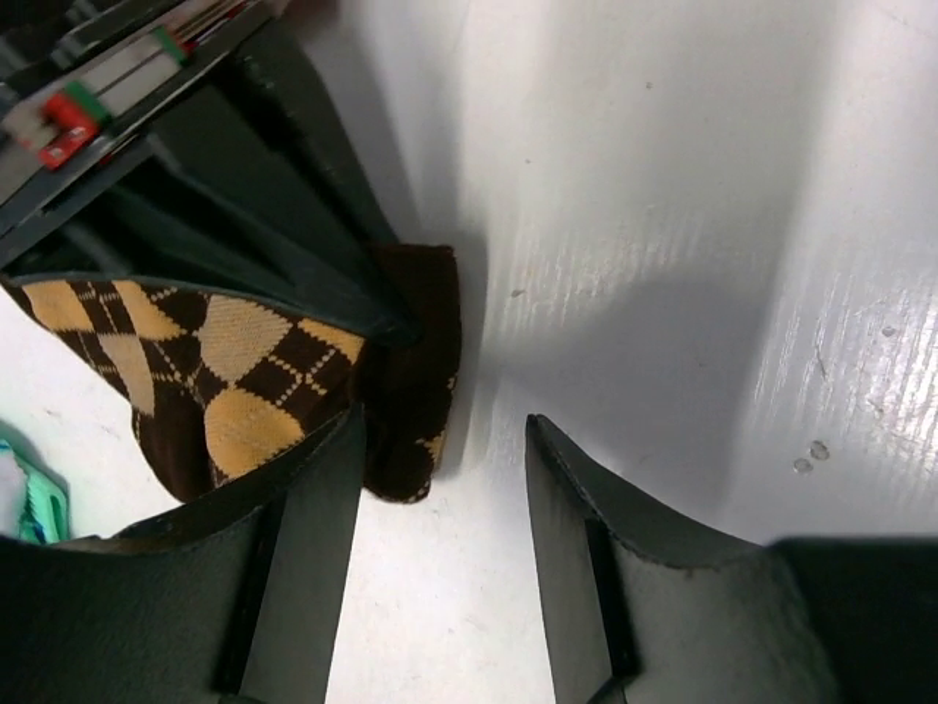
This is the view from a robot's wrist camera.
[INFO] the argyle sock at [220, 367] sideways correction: Left by 8.3 centimeters
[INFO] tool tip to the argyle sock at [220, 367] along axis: 4.4 centimeters
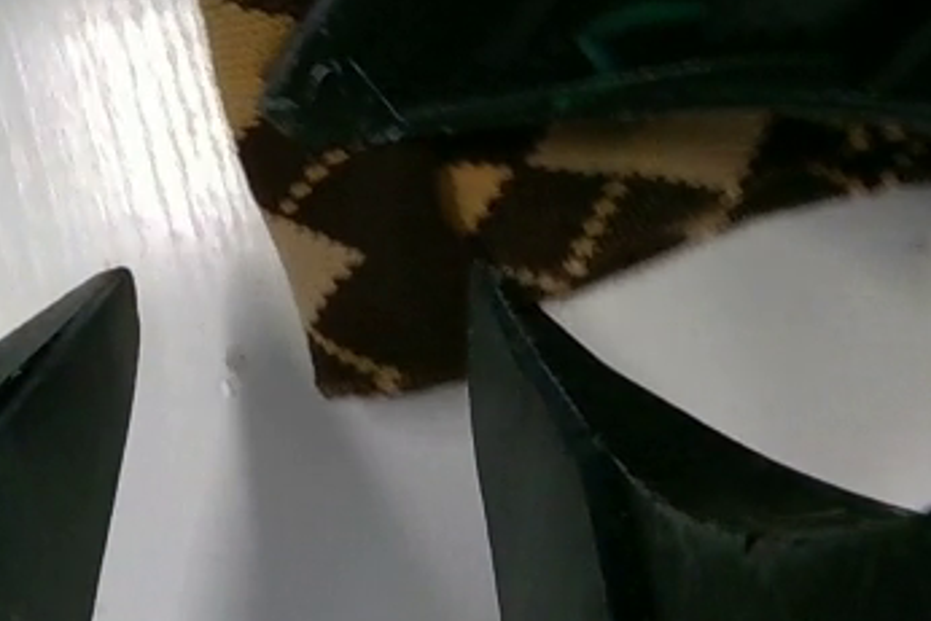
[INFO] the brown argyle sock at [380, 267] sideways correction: Right by 1.3 centimeters
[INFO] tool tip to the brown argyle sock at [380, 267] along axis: 1.9 centimeters
